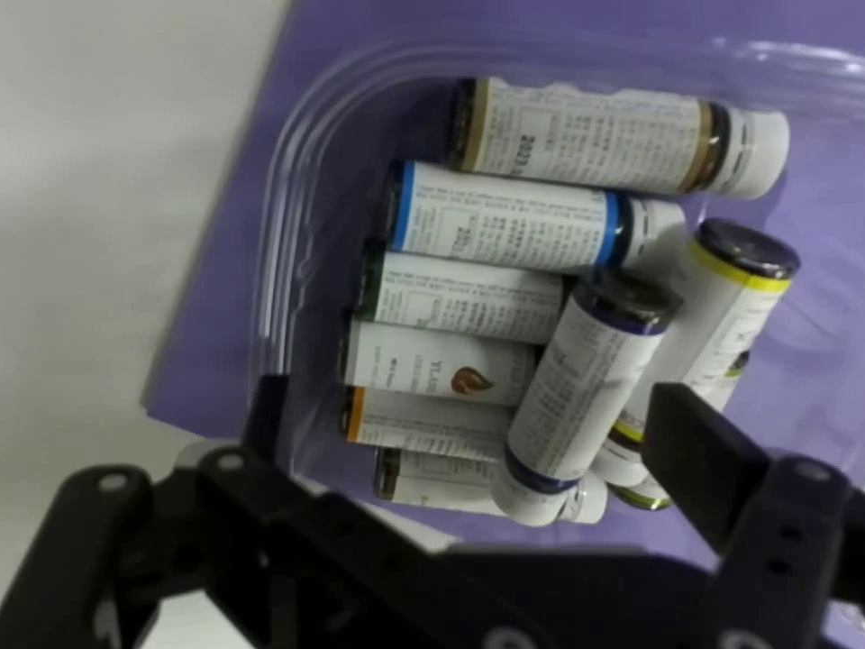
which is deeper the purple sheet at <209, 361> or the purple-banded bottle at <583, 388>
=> the purple sheet
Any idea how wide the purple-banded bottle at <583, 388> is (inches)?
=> 0.9 in
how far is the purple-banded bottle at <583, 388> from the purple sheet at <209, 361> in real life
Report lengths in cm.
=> 12.9 cm
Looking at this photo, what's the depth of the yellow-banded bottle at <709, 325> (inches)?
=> 6.3 in
